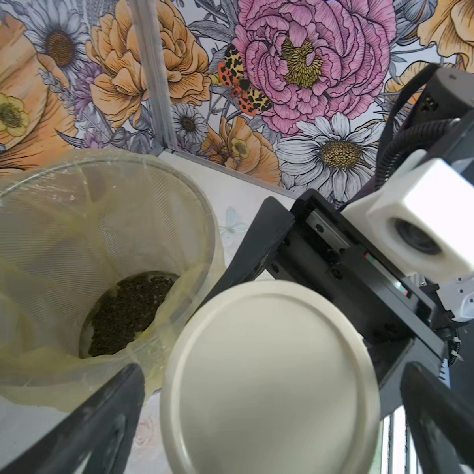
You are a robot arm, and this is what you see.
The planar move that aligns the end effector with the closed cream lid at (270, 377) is 0.1 inches to the left and 0.1 inches up.
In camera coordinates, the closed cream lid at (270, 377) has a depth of 3.7 inches.
